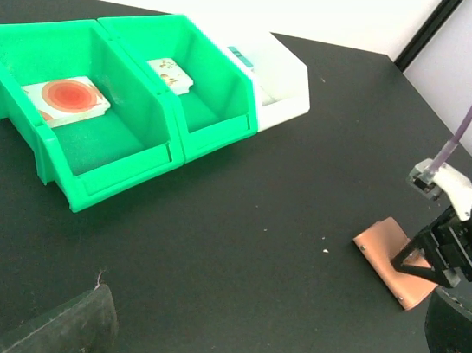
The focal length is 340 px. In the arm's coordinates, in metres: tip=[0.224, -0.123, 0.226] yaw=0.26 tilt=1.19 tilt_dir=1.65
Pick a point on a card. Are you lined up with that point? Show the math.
Card: pixel (67, 100)
Spot straight below the gripper: below the image
Gap right in the image ≈ -0.159 m
Gap up in the image ≈ 0.280 m
Image right, in the arm's axes = (cos(yaw), sin(yaw)) = (cos(0.26), sin(0.26)) = (0.966, 0.257)
Image up, in the arm's axes = (-sin(yaw), cos(yaw)) = (-0.257, 0.966)
Move = gap right * image right + gap up * image up = -0.159 * (0.966, 0.257) + 0.280 * (-0.257, 0.966) = (-0.226, 0.230) m
Target = tip + move = (0.224, -0.123) + (-0.226, 0.230) = (-0.002, 0.107) m
Length of the move = sqrt((-0.226)^2 + 0.230^2) = 0.322 m
Lined up (within 0.02 m)? 0.322 >= 0.02, so no
